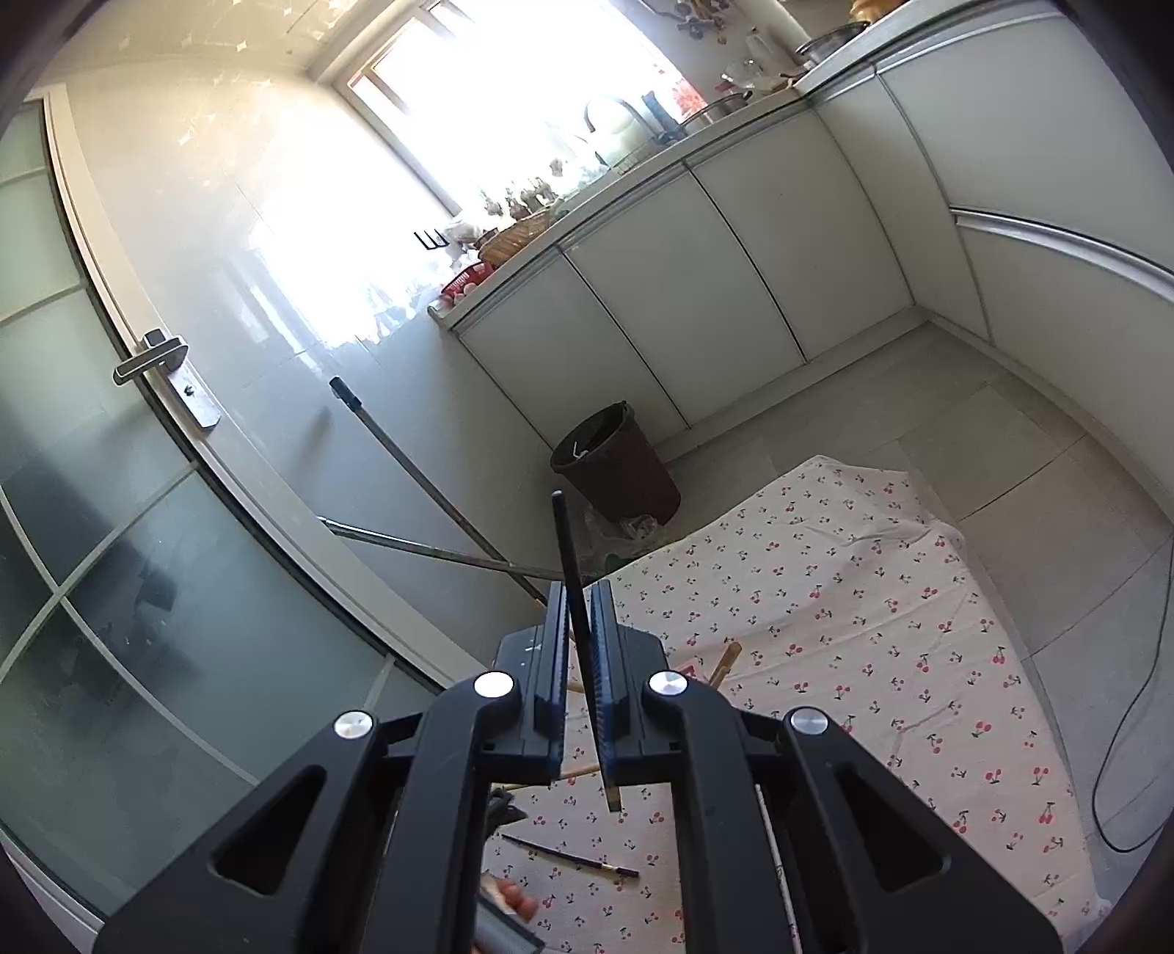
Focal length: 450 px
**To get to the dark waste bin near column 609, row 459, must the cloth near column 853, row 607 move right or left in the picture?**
Left.

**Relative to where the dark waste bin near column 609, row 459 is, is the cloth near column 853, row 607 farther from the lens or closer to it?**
Closer.

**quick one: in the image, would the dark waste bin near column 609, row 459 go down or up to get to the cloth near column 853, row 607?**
Down.

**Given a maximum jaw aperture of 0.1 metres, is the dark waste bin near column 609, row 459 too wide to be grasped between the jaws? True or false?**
True.

